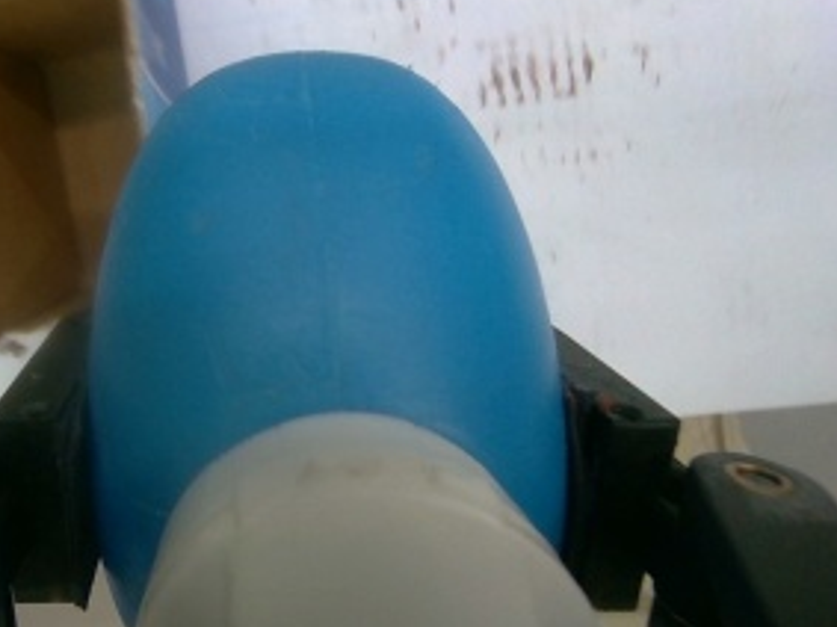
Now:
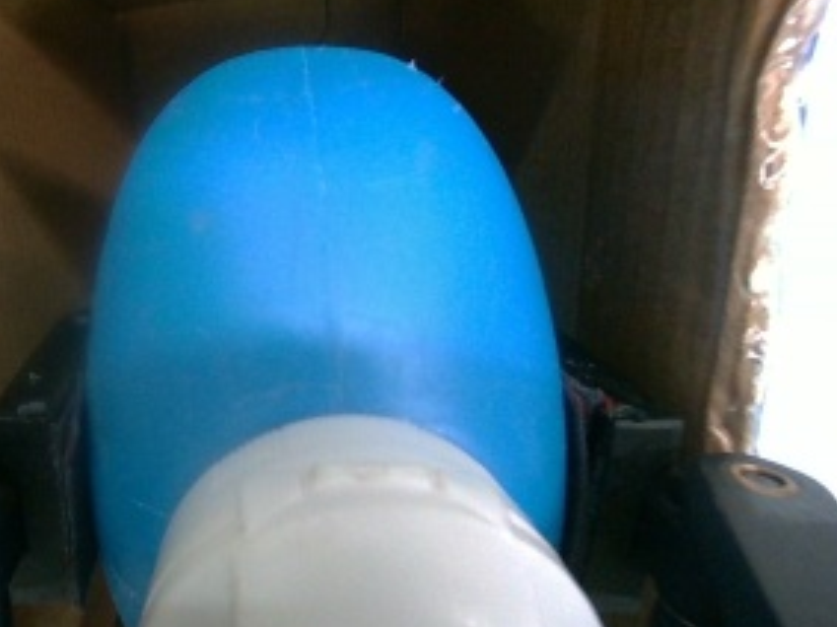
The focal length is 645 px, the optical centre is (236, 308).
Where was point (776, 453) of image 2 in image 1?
hidden
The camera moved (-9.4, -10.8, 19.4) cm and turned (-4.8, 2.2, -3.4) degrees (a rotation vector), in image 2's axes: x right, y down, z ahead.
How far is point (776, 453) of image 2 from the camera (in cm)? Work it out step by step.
Same point in image 1: hidden, so can't triangulate
Depth ≈ 23.6 cm
